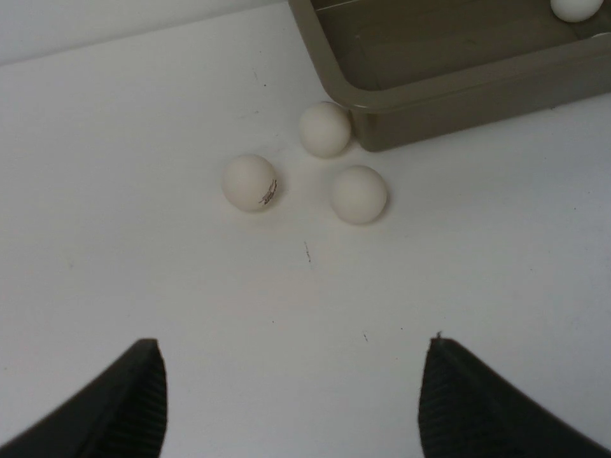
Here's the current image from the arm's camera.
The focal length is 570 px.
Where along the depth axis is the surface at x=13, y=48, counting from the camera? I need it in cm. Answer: about 50 cm
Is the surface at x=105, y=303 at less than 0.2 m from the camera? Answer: nope
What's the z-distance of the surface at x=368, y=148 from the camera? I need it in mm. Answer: about 432 mm
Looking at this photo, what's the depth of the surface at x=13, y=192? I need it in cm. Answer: about 44 cm
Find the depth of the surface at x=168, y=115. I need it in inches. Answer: about 19 in
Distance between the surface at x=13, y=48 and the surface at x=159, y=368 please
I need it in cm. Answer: about 49 cm
